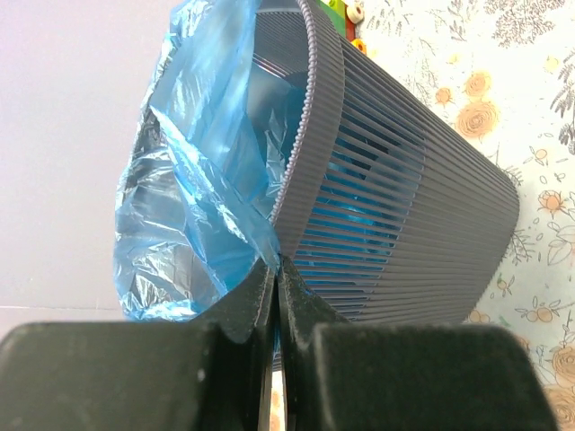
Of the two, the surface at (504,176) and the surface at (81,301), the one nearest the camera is the surface at (504,176).
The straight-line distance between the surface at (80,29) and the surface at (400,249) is 25.1 inches.
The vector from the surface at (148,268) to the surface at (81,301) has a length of 16.6 inches.
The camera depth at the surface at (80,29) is 22.7 inches.
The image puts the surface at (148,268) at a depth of 11.2 inches.
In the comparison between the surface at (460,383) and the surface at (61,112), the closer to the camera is the surface at (460,383).
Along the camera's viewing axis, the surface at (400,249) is 8.5 inches out.
